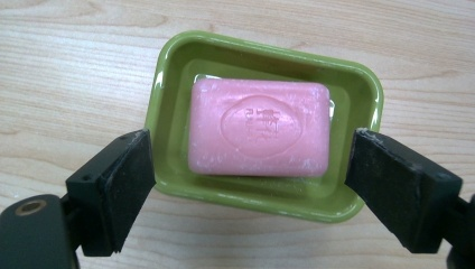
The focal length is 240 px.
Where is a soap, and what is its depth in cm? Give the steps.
Location: (258, 128)
Endpoints: (190, 125), (330, 130)
Size in the image = sqrt((330 - 190)^2 + (130 - 125)^2) = 140 px
True size: about 7.3 cm
Depth = focal length * true size / size in the image = 240 * 7.3 / 140 = 12.5 cm
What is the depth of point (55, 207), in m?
0.058
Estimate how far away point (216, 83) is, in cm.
12.7
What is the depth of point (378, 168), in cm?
8.1
